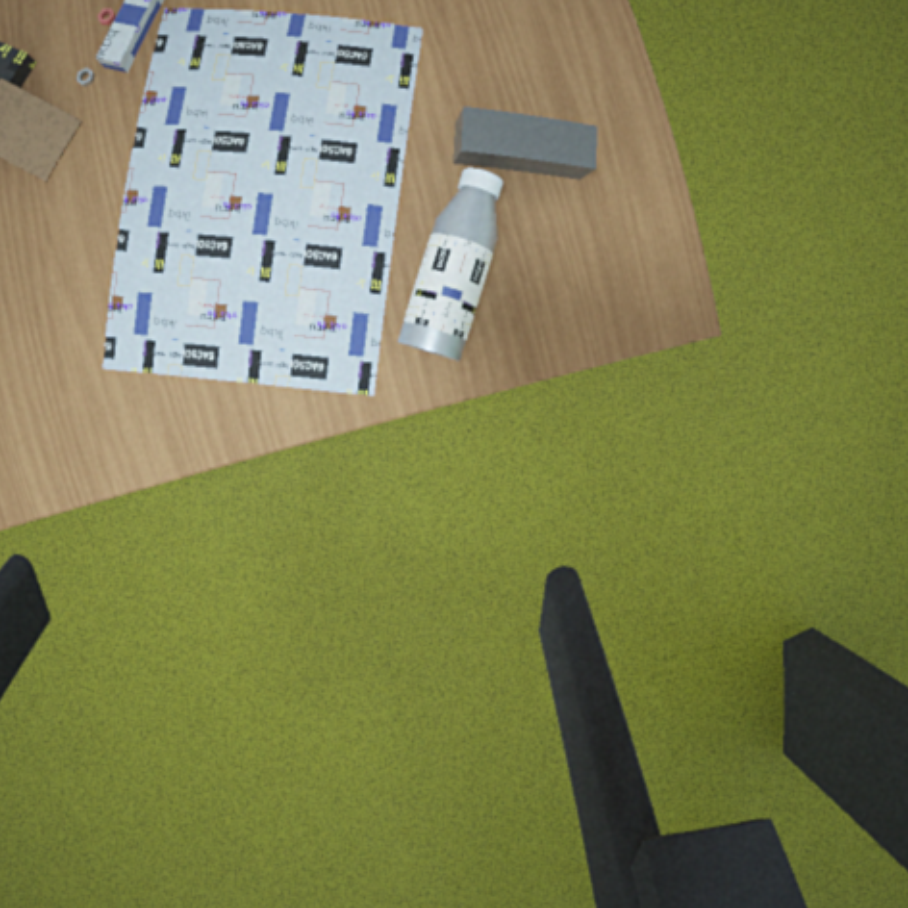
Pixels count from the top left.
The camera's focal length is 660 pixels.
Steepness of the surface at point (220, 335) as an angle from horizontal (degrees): 0
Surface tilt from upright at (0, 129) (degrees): 75
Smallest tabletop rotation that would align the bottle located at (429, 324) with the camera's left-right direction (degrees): 72
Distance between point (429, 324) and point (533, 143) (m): 0.156
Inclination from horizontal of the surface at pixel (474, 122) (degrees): 1
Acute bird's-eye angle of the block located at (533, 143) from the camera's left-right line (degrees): 4
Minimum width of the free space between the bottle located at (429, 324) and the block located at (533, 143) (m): 0.011
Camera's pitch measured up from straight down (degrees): 13
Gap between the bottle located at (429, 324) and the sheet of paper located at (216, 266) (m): 0.018
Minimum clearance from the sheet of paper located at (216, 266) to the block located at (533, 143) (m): 0.035
